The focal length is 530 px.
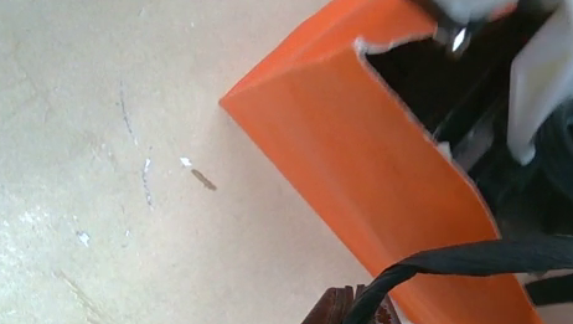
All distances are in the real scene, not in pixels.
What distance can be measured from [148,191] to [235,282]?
7.7cm

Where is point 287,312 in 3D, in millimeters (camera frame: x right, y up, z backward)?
(1, -101, -357)

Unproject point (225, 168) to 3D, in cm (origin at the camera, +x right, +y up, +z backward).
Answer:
(-3.6, -0.4, -34.6)

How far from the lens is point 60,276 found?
325 mm

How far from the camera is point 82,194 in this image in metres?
0.327

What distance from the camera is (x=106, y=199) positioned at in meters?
0.330

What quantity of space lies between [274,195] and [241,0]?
4.81 inches

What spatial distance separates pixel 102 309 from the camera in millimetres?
330

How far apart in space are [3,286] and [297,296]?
16.6 centimetres

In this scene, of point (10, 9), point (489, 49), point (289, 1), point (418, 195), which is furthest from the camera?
point (289, 1)

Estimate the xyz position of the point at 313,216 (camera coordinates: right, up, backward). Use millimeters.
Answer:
(19, -37, -360)

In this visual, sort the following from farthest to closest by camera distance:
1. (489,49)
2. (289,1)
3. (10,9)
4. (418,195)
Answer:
(289,1)
(10,9)
(418,195)
(489,49)

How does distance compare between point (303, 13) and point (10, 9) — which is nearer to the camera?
point (10, 9)

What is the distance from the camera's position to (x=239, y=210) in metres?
0.348

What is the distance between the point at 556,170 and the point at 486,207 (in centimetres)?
1.8

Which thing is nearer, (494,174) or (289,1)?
(494,174)

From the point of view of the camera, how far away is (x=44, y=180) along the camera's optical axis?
0.323 m

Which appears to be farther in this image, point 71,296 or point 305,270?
point 305,270

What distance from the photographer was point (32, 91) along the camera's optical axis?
0.321 meters

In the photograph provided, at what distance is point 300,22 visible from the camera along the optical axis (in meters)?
0.355

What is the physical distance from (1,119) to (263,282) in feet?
0.562

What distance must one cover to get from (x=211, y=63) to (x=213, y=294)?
0.469ft

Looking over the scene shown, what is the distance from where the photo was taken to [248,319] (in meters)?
0.351
